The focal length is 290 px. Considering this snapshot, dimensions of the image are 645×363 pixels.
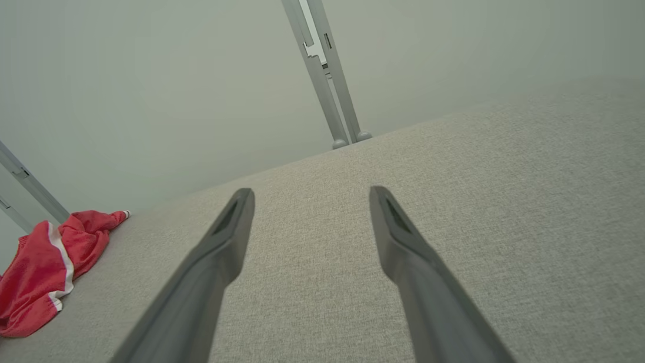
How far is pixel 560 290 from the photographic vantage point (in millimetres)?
194

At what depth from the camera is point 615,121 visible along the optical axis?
0.31 m

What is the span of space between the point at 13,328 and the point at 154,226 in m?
0.21

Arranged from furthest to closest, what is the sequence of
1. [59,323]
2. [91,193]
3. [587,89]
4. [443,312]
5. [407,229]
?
[91,193], [587,89], [59,323], [407,229], [443,312]

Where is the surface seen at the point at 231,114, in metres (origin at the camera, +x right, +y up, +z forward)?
(-0.245, 0.180, 0.756)

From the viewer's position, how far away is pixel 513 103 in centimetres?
41.9

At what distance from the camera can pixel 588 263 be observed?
0.20m

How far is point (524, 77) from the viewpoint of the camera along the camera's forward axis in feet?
2.31

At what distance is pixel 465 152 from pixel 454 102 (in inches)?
18.11

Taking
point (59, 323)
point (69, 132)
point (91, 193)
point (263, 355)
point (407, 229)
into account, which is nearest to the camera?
point (407, 229)

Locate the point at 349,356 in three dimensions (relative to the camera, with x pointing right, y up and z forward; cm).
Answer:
(1.8, -12.0, 20.1)

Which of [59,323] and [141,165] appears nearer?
[59,323]

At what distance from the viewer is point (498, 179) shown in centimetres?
28.9

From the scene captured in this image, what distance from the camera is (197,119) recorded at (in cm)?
76.3

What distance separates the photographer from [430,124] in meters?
0.45

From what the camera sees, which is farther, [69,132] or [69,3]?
[69,132]

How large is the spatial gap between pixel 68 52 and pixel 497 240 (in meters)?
0.97

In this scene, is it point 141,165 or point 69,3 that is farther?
point 141,165

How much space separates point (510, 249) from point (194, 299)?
23.5 cm

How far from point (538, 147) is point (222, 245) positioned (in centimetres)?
34.4

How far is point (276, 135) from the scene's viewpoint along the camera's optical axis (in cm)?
79.2

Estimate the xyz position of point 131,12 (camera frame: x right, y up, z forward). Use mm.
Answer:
(-442, 393, 618)
